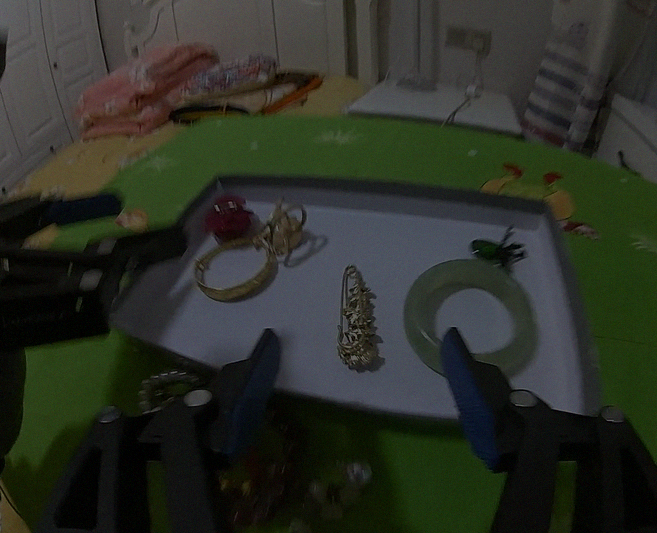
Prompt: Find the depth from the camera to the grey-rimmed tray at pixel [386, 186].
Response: ~24.6 centimetres.

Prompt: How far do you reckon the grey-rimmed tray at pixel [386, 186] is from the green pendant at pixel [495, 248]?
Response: ~9.8 centimetres.

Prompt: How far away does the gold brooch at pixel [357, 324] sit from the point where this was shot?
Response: ~18.5 centimetres.

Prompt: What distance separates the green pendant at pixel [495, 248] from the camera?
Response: ~20.9 centimetres.

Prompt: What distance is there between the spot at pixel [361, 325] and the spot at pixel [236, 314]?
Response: ~8.5 centimetres.

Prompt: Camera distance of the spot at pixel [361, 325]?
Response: ~18.4 centimetres.

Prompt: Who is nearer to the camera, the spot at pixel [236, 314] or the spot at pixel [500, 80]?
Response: The spot at pixel [236, 314].

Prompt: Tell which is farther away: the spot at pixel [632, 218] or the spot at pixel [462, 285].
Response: The spot at pixel [632, 218].

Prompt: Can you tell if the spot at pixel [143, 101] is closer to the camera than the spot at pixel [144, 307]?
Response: No.

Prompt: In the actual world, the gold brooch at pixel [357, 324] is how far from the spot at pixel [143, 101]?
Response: ~136.3 centimetres.

